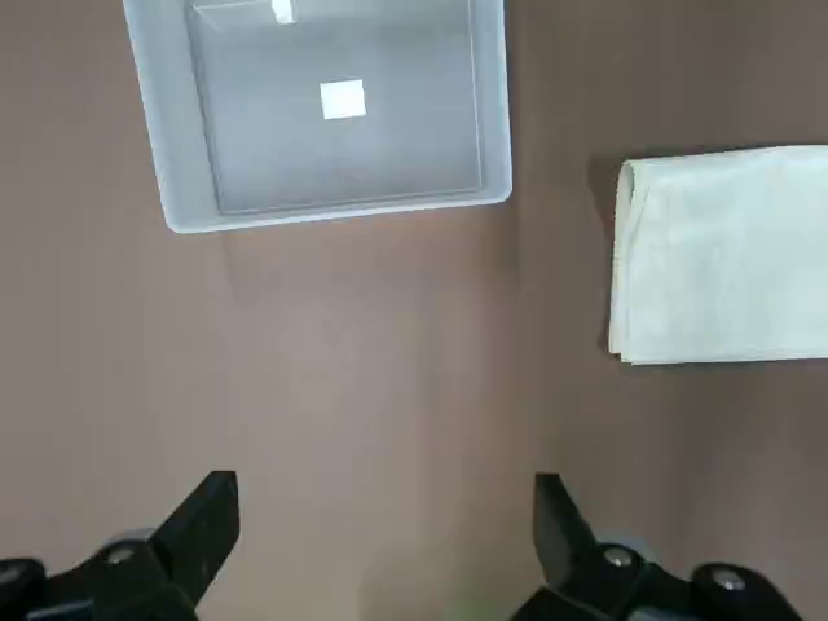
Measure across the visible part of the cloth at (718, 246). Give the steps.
True size: about 23.0 cm
Edges: (718, 154), (718, 361)
Apparent size = 361 - 154 = 207 px
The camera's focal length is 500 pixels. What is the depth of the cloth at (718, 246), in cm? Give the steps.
Depth = focal length * true size / apparent size = 500 * 23.0 / 207 = 55.6 cm
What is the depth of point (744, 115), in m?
0.536
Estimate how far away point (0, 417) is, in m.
0.611
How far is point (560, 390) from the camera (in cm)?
59.8
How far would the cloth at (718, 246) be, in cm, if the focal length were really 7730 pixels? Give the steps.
Depth = focal length * true size / apparent size = 7730 * 23.0 / 207 = 858.9 cm
